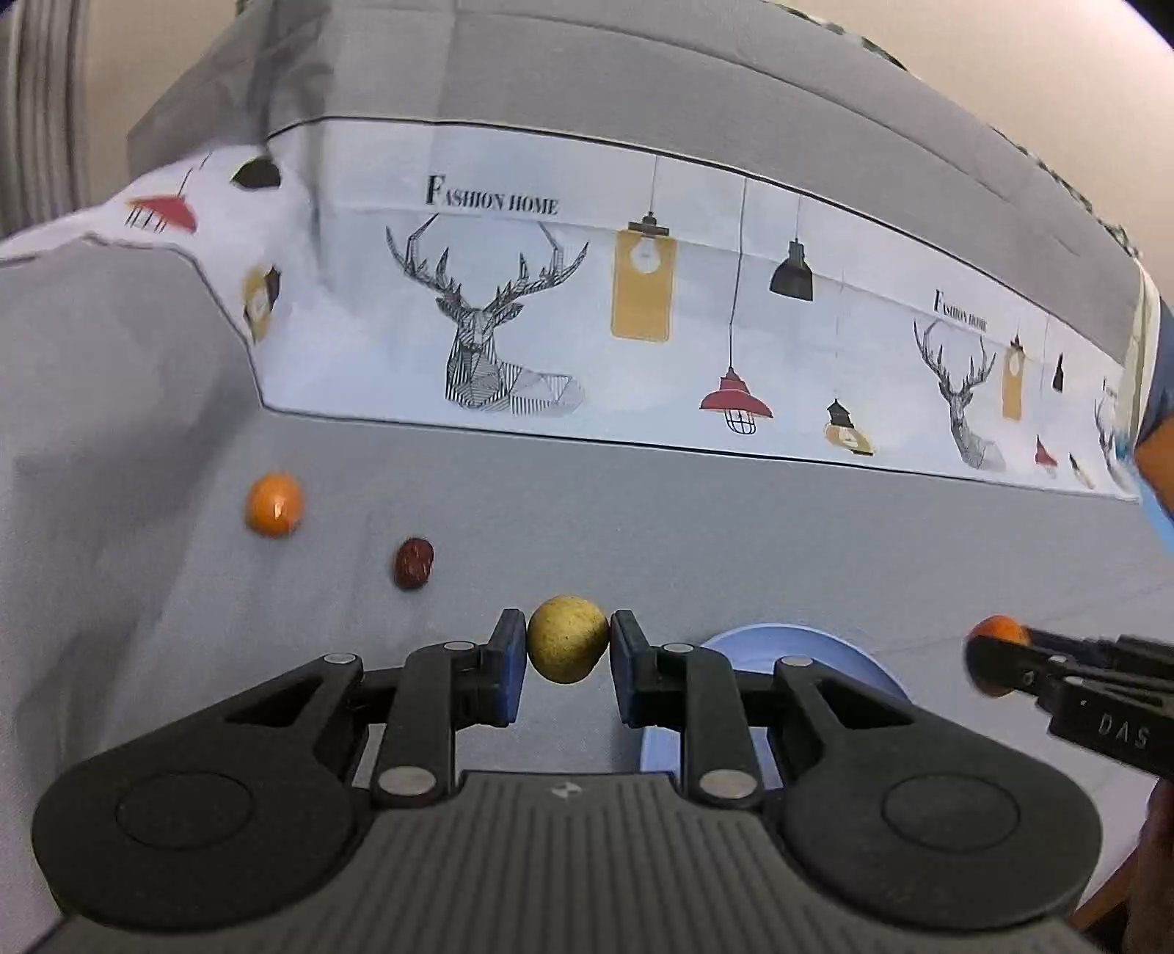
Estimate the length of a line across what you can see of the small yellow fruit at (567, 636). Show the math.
True size ≈ 2.5 cm
Edges: (565, 684), (570, 595)
Size in the image = √((570 - 565)² + (684 - 595)²) = 89 px
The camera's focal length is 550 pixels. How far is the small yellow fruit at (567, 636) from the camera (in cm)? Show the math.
Distance from the camera = focal length × true size / size in the image = 550 × 2.5 / 89 = 15.4 cm
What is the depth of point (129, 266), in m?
0.23
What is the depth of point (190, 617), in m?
0.25
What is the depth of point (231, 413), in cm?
32.4
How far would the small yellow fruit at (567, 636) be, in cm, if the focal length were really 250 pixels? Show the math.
Distance from the camera = focal length × true size / size in the image = 250 × 2.5 / 89 = 7.0 cm
